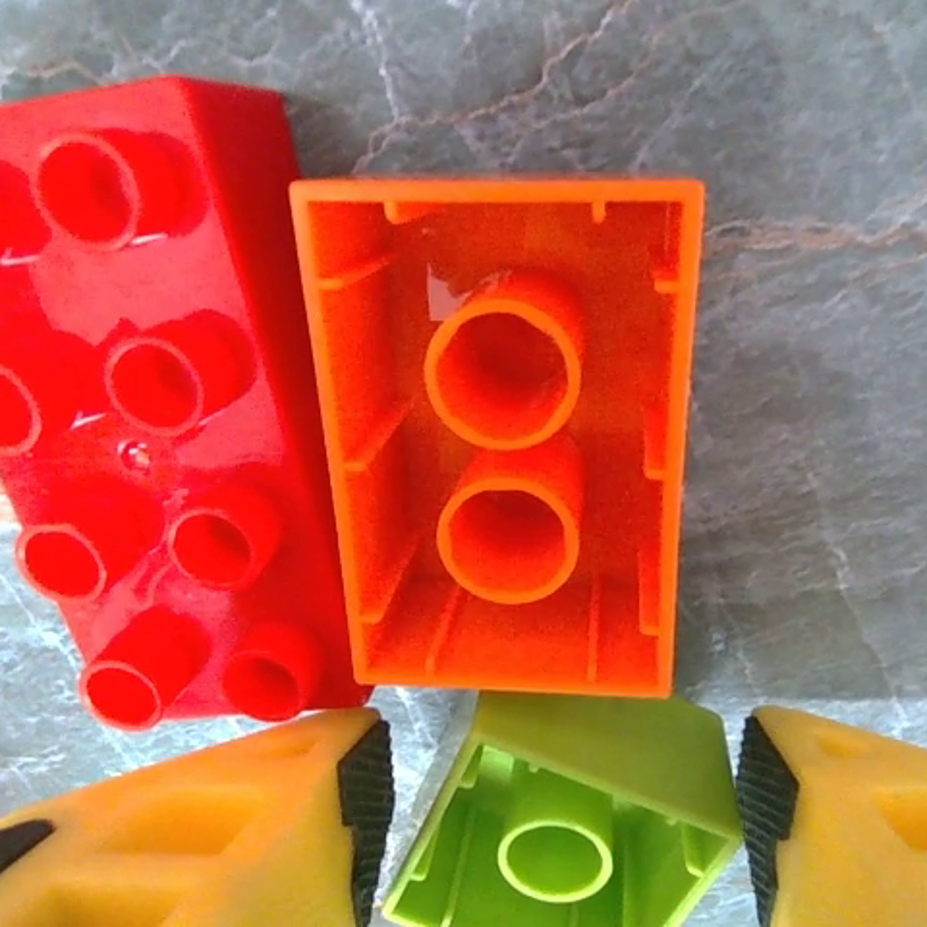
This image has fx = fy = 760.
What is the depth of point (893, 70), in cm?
7.2
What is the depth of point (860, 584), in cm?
9.4
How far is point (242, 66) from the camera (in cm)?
7.6
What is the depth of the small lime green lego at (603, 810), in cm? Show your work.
Physical size ≈ 3.3 cm
Edges: (429, 810), (736, 810)
Size in the image = 736 - 429 = 307 px
Depth = focal length × physical size / size in the image = 760 × 3.3 / 307 = 8.2 cm
